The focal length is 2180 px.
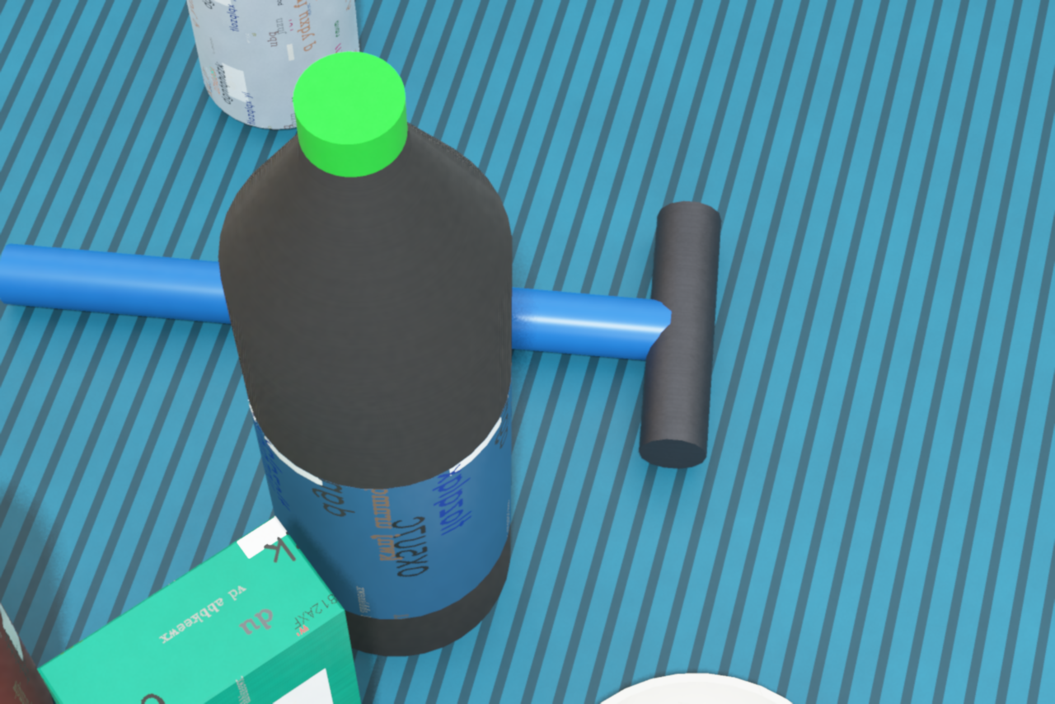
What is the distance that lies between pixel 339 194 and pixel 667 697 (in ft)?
0.93

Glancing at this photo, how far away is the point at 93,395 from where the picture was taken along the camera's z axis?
2.915 feet

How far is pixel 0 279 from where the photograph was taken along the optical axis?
0.89 m

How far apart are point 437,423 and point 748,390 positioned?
0.826 ft

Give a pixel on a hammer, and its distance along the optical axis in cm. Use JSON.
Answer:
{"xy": [537, 315], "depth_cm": 87.9}

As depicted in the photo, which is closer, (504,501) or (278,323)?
(278,323)

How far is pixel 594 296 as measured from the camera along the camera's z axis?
88.7 cm

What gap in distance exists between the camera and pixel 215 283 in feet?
2.90

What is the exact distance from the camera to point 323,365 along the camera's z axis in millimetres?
631

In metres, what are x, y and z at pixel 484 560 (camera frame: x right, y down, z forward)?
(-0.016, 0.076, 0.795)

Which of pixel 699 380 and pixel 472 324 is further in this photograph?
pixel 699 380

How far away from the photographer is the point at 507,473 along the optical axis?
0.77 m

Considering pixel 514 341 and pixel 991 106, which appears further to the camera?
pixel 991 106

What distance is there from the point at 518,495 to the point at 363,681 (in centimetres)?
9.8

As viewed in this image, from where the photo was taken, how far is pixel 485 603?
2.733 feet

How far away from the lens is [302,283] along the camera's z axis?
0.62 metres

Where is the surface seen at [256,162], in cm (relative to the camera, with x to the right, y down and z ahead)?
(-11.7, -8.2, 94.2)

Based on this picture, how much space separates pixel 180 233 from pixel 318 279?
324mm
